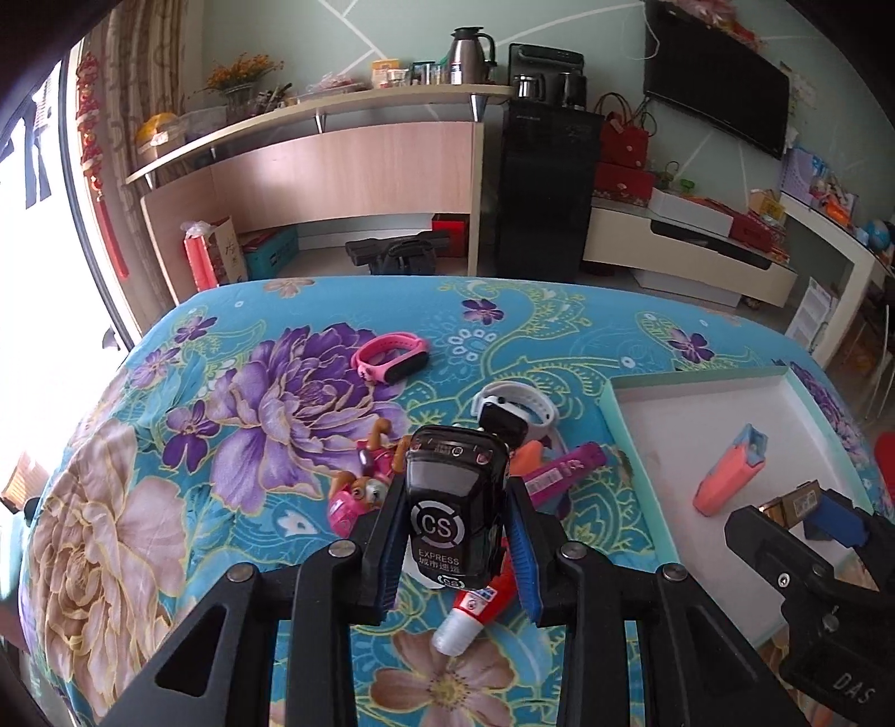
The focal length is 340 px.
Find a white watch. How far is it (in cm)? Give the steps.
Position in the image: (526, 395)
Endpoints: (479, 392), (555, 425)
Span in the image = sqrt((555 - 479)**2 + (425 - 392)**2) = 83 px
Real span ~ 6.1 cm
Depth = focal length * real span / span in the image = 340 * 6.1 / 83 = 25.0 cm
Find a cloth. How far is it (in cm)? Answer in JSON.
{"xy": [203, 460], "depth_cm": 22.2}
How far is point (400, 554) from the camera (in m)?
0.09
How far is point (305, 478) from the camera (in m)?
0.22
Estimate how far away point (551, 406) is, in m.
0.25
